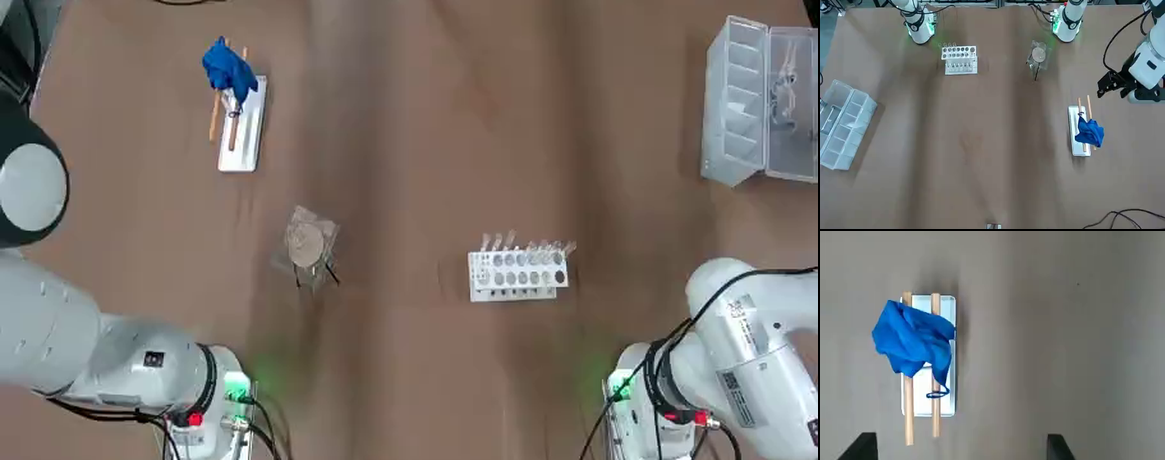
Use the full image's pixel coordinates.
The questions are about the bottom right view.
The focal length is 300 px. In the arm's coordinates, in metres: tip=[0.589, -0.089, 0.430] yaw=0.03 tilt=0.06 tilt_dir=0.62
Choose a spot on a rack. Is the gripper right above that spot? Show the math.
Rack: pixel (909, 411)
Spot straight below the gripper: (968, 348)
Gap right in the image ≈ -0.096 m
Gap up in the image ≈ -0.089 m
Image right, in the arm's axes = (cos(yaw), sin(yaw)) = (cos(0.03), sin(0.03)) = (1.000, 0.030)
Image up, in the arm's axes = (-sin(yaw), cos(yaw)) = (-0.030, 1.000)
Move = gap right * image right + gap up * image up = -0.096 * (1.000, 0.030) + (-0.089) * (-0.030, 1.000) = (-0.093, -0.092) m
Target = tip + move = (0.589, -0.089) + (-0.093, -0.092) = (0.496, -0.181) m
Distance to move = sqrt((-0.093)^2 + (-0.092)^2) = 0.131 m
Lined up (within 0.02 m)? 0.131 >= 0.02, so no
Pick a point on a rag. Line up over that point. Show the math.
Rag: pixel (914, 339)
Spot straight below the gripper: (968, 348)
Gap right in the image ≈ -0.073 m
Gap up in the image ≈ 0.033 m
Image right, in the arm's axes = (cos(yaw), sin(yaw)) = (cos(0.03), sin(0.03)) = (1.000, 0.030)
Image up, in the arm's axes = (-sin(yaw), cos(yaw)) = (-0.030, 1.000)
Move = gap right * image right + gap up * image up = -0.073 * (1.000, 0.030) + 0.033 * (-0.030, 1.000) = (-0.074, 0.031) m
Target = tip + move = (0.589, -0.089) + (-0.074, 0.031) = (0.515, -0.058) m
Distance to move = sqrt((-0.074)^2 + 0.031^2) = 0.080 m
Lined up to begin with (within 0.02 m)? 0.080 >= 0.02, so no
